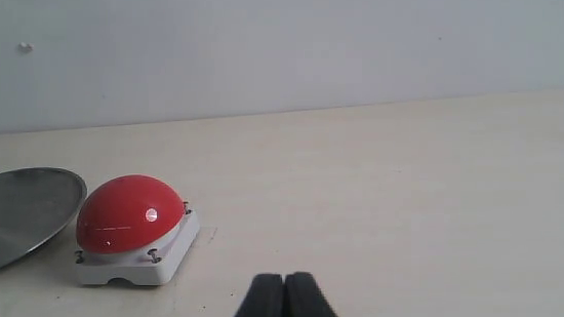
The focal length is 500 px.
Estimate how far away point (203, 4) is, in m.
0.650
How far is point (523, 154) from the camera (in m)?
0.530
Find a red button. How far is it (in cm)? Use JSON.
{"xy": [128, 212], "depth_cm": 41.3}
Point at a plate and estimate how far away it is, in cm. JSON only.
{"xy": [3, 214], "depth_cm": 55.8}
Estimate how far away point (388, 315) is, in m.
0.361
